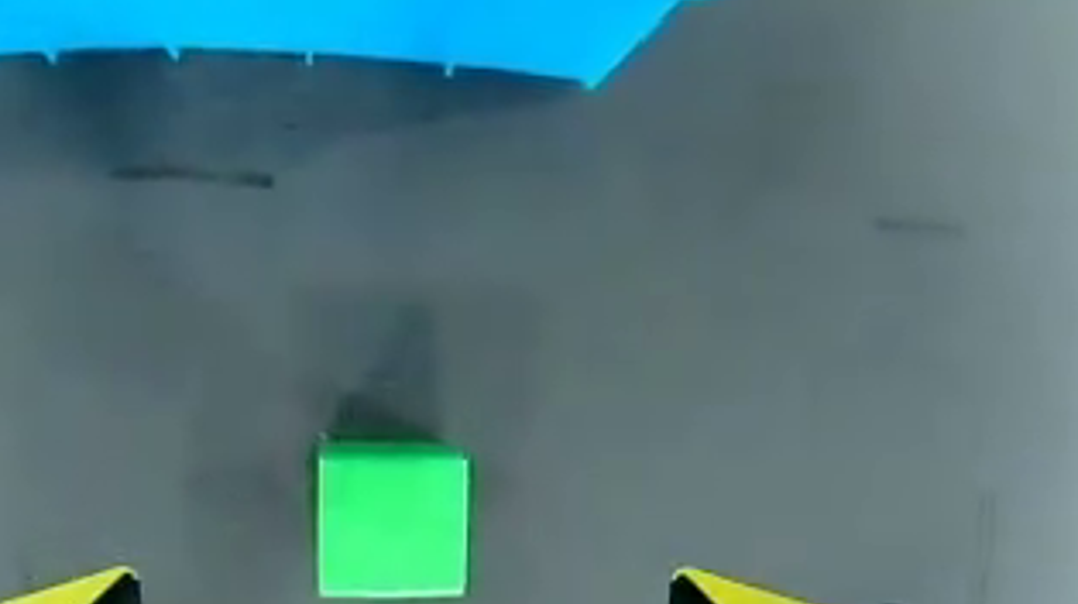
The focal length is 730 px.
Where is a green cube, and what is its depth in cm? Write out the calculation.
Position in the image: (389, 495)
Endpoints: (317, 519), (468, 519)
Size in the image = 468 − 317 = 151 px
True size ≈ 2.9 cm
Distance from the camera = focal length × true size / size in the image = 730 × 2.9 / 151 = 14.0 cm
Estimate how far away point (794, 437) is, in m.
0.177
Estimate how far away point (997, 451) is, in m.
0.188
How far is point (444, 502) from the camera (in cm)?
13.7
